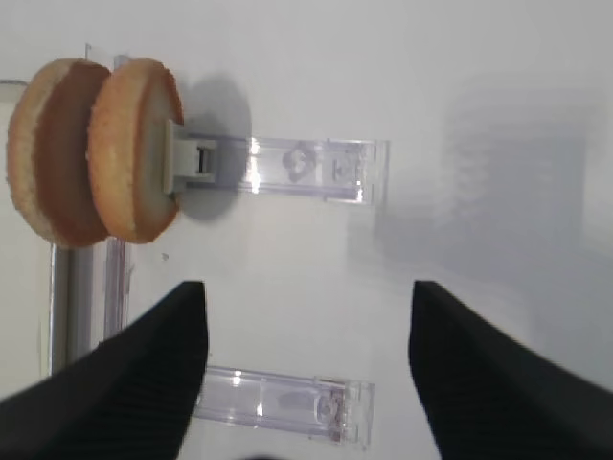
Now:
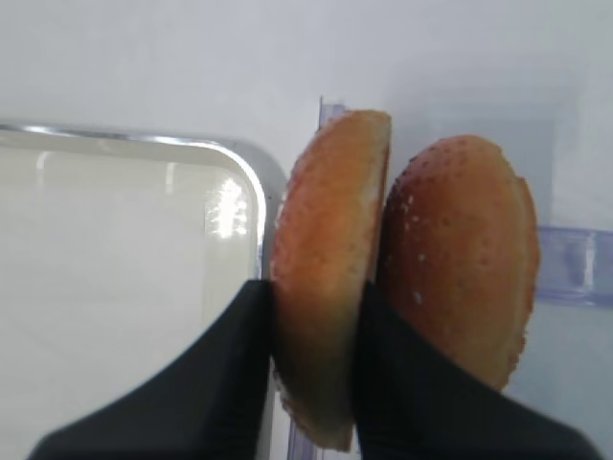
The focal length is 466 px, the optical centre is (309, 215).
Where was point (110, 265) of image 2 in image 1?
out of view
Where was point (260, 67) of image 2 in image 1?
[71, 32]
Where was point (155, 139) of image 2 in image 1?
out of view
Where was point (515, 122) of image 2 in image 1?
[246, 64]
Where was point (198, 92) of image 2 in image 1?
[31, 52]
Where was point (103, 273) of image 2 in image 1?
out of view
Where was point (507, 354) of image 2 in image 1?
[125, 184]
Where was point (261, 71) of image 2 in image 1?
[72, 35]
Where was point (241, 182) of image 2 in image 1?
hidden
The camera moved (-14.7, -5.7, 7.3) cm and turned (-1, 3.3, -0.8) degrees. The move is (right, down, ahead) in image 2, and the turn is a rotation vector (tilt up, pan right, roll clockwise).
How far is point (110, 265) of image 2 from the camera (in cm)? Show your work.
Match in image 1: out of view, so can't triangulate
Depth ≈ 23.7 cm
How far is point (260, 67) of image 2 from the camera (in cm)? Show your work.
Match in image 1: (71, 32)
Lens distortion: small
Corrected for the turn = (71, 32) rotated by (1, -3.3, 0.8) degrees = (37, 13)
Disparity in x = 37 − 260 = -223 px
Pixels from centre = 37 − 309 = -272 px
Depth = (focal length × move right − pixels from centre × move ahead) / disparity = (466 × (-14.7) − (-272) × 7.3) / (-223) = (-6850.2 − (-1985.6)) / (-223) = -4864.6 / (-223) = 21.8 cm
